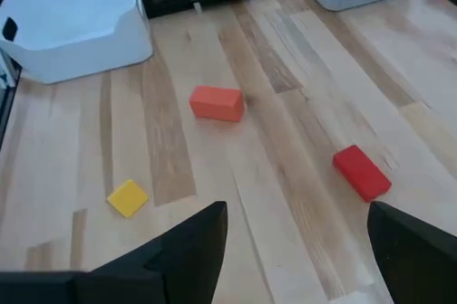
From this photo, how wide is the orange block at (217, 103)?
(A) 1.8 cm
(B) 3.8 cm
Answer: B
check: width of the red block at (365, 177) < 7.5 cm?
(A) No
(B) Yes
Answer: B
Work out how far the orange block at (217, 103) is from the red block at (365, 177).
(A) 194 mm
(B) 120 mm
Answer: A
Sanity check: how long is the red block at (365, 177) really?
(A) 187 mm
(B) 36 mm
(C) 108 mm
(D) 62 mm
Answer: D
